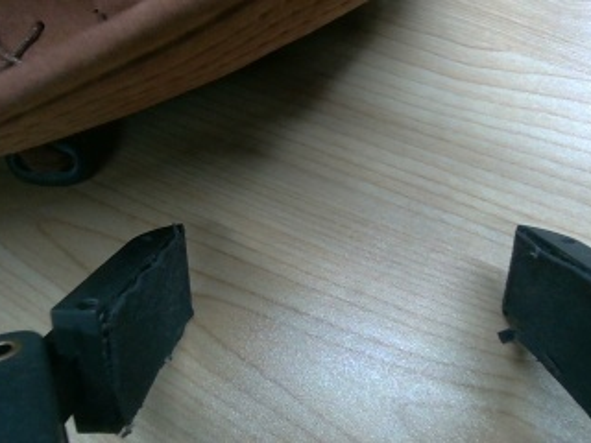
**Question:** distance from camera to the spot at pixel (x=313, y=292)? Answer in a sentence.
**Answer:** The range from the camera to the spot at pixel (x=313, y=292) is 111 millimeters.

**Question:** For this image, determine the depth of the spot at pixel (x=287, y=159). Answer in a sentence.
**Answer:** The spot at pixel (x=287, y=159) has a depth from the camera of 134 millimeters.

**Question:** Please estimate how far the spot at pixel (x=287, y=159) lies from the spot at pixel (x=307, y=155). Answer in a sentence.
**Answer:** The Euclidean distance from the spot at pixel (x=287, y=159) to the spot at pixel (x=307, y=155) measures 7 millimeters.

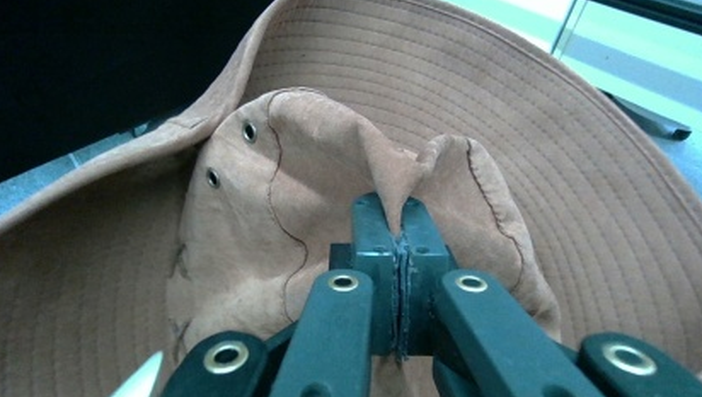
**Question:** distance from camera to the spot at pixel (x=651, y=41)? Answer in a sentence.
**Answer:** The range from the camera to the spot at pixel (x=651, y=41) is 1120 millimeters.

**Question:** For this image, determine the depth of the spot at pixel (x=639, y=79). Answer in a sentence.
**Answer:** The spot at pixel (x=639, y=79) has a depth from the camera of 1203 millimeters.

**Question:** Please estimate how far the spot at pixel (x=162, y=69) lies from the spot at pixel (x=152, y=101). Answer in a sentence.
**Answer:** The Euclidean distance from the spot at pixel (x=162, y=69) to the spot at pixel (x=152, y=101) measures 135 millimeters.

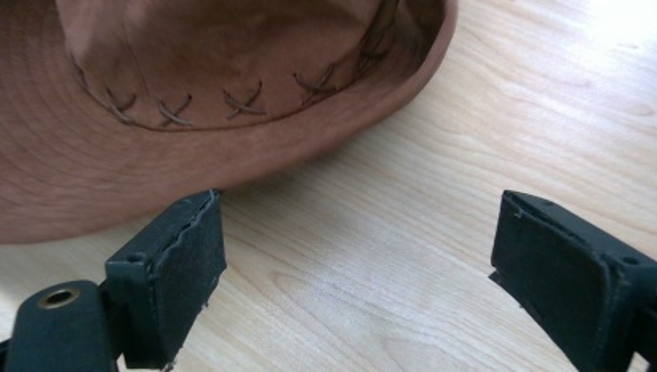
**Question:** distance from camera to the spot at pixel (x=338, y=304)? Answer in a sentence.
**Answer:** The range from the camera to the spot at pixel (x=338, y=304) is 167 millimeters.

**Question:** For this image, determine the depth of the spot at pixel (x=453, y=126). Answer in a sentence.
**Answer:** The spot at pixel (x=453, y=126) has a depth from the camera of 220 millimeters.

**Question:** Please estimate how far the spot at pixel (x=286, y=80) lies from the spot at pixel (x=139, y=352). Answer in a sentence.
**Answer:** The Euclidean distance from the spot at pixel (x=286, y=80) to the spot at pixel (x=139, y=352) measures 137 millimeters.

